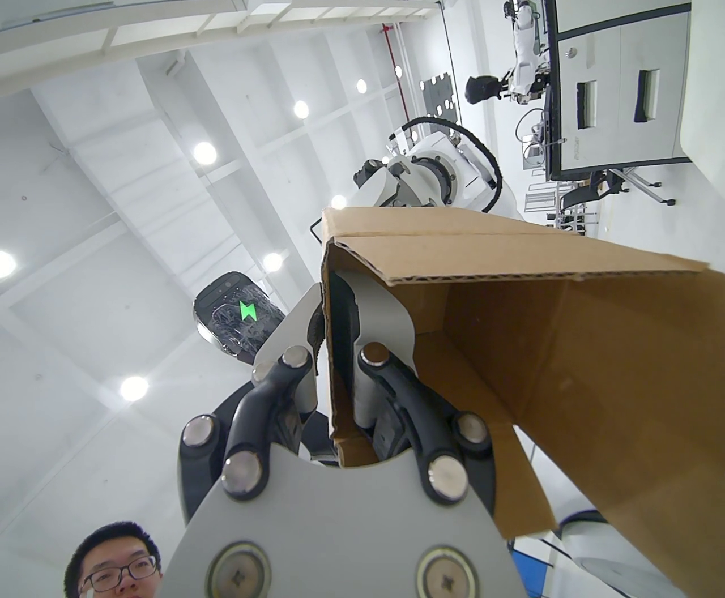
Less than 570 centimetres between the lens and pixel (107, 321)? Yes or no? yes
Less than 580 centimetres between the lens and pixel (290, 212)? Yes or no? yes
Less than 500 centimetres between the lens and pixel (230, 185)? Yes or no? yes
